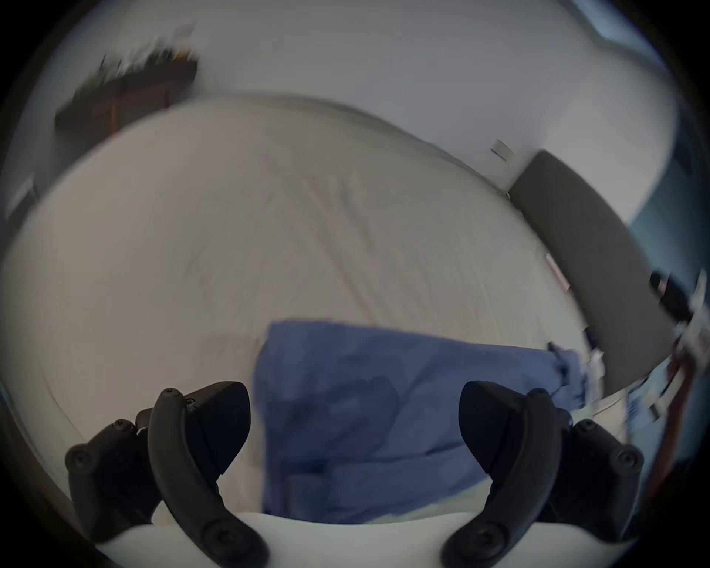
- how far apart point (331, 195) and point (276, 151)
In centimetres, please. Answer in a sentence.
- The distance separating point (331, 195) and point (276, 151) is roughly 14.3 centimeters.
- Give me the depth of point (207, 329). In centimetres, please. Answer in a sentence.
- The distance between the lens and point (207, 329) is 12.2 centimeters.
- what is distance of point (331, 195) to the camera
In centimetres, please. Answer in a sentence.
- The scene depth at point (331, 195) is 26.2 centimeters.
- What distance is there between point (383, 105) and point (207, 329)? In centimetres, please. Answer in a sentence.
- distance from point (383, 105) to point (207, 329) is roughly 132.3 centimeters
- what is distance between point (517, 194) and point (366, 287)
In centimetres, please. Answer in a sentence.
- The actual distance between point (517, 194) and point (366, 287) is close to 165.0 centimeters.
